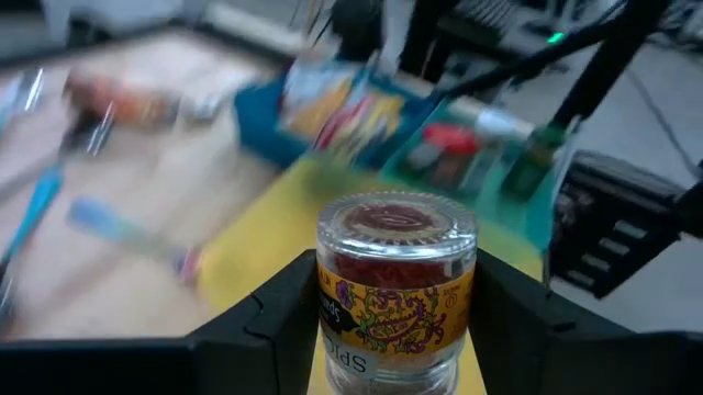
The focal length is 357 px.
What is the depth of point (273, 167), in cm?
45.0
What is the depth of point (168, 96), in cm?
50.2
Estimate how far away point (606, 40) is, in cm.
44.4
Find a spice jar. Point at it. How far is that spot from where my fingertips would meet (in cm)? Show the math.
Where the fingertips would meet: at (387, 263), depth ≈ 11.0 cm
Spice jar: at (397, 295), depth ≈ 7.6 cm
Forward = object depth − fingertip depth = 7.6 − 11.0 = -3.4 cm
Right of the fingertips ≈ -0.1 cm
Down from the fingertips ≈ 0.1 cm
Straight-line distance = √(forward² + right² + down²) = √((-3.4)² + (-0.1)² + 0.1²) = 3.4 cm
